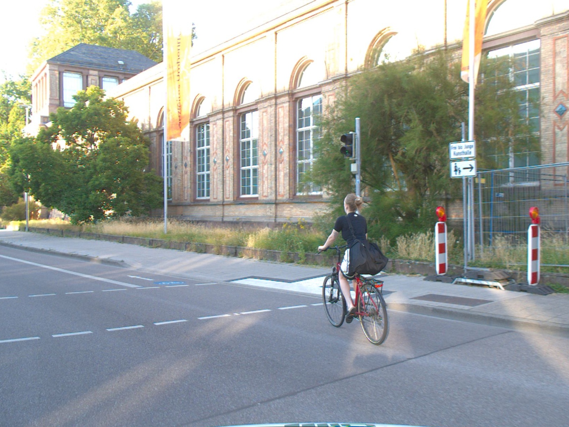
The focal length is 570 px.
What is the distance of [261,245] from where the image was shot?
58.1 ft

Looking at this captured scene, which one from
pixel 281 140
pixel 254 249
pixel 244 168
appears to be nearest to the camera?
pixel 254 249

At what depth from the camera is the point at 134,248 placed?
929 inches

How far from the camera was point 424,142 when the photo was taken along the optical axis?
44.8 feet

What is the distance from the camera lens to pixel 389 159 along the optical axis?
53.7ft

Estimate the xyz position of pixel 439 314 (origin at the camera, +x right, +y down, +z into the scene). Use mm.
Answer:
(2420, 1497, 8890)

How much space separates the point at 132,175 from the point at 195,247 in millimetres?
13283

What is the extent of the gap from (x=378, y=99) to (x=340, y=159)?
7.32 feet

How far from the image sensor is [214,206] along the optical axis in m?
31.9

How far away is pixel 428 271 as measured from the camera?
40.9ft

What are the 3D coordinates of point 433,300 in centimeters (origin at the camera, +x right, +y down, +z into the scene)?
(248, 138, 949)

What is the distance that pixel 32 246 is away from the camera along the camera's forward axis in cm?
2656

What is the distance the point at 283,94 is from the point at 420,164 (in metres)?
12.6

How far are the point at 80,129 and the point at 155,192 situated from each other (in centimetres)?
577

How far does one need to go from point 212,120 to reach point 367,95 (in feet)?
63.1

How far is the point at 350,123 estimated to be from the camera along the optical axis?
15.7 meters

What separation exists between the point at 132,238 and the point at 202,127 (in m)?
9.97

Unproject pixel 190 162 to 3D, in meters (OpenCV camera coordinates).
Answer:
(-5.58, -2.89, 34.28)

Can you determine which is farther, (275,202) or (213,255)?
(275,202)

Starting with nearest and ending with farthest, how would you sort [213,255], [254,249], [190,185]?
[254,249], [213,255], [190,185]

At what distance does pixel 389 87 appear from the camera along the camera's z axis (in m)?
13.8

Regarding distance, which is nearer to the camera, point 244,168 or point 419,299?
point 419,299

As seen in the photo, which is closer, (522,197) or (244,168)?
(522,197)
